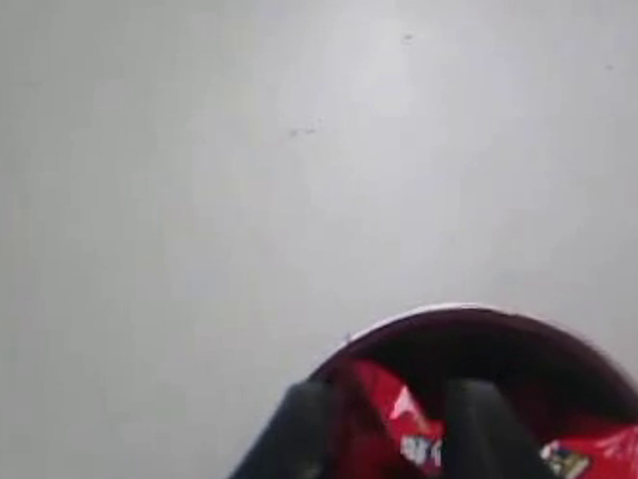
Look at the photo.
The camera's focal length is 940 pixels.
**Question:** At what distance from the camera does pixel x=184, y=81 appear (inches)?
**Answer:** 11.3 inches

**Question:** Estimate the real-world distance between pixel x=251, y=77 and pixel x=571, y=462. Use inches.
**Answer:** 6.9 inches

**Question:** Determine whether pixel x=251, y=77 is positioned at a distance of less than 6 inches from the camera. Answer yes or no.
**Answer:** no

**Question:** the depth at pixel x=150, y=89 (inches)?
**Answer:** 11.4 inches

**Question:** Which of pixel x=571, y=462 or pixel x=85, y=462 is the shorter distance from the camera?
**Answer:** pixel x=571, y=462

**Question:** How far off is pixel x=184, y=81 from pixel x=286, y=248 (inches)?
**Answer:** 2.6 inches

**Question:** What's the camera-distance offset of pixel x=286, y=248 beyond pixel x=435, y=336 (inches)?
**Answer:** 3.9 inches

